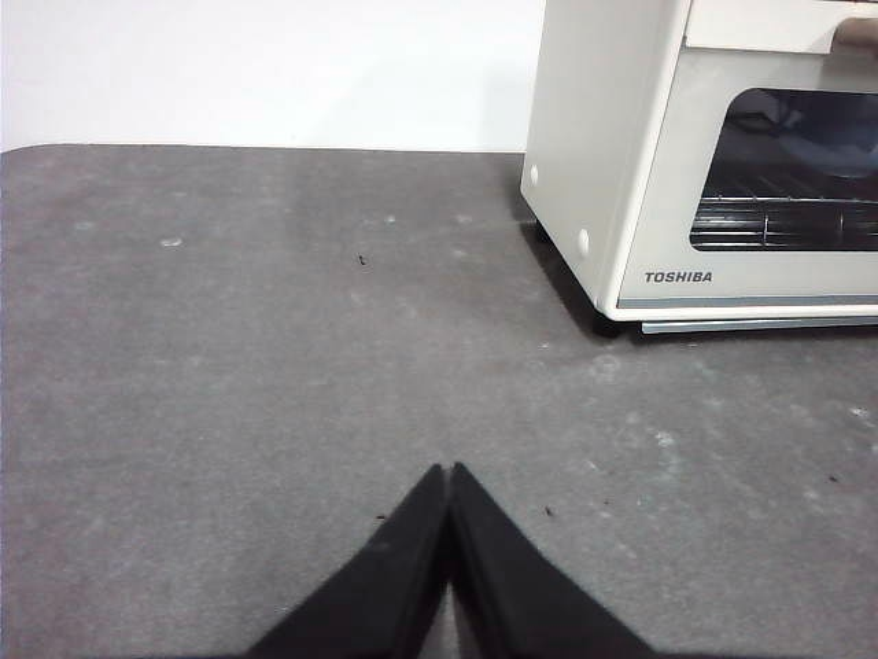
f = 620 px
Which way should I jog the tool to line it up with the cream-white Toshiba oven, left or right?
Right
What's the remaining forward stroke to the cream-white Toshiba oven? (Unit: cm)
23.2 cm
